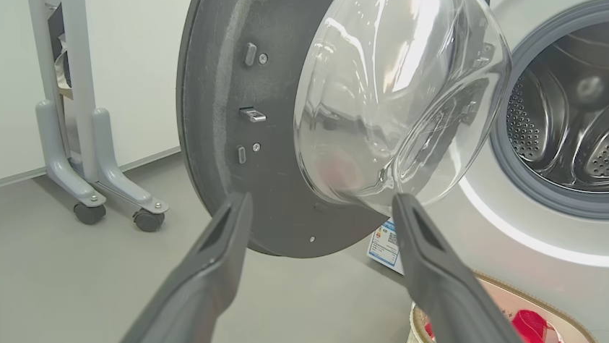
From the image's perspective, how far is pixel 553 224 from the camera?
1.755ft

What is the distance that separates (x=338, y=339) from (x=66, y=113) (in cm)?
71.0

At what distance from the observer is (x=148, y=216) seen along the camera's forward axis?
704 mm

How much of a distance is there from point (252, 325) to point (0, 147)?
1.998 ft

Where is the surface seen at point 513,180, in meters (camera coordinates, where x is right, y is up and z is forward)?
(0.336, -0.015, 0.546)

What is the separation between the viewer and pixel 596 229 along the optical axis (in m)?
0.500

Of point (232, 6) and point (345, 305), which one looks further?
point (345, 305)

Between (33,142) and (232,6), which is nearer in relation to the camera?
(232,6)

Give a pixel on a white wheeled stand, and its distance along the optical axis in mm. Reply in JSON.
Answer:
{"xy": [82, 179], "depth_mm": 742}

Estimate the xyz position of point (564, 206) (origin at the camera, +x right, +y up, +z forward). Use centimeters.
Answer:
(40.0, -5.5, 51.7)

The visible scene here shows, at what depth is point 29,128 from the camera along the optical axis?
28.94 inches

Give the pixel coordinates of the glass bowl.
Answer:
(399, 79)

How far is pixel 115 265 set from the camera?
630 mm

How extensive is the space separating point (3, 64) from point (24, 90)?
6.0cm

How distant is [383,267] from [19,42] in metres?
0.827

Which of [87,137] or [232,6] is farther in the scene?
[87,137]

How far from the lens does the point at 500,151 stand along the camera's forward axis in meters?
0.533

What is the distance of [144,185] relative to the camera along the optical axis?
808 mm

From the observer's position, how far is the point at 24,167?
0.753 meters
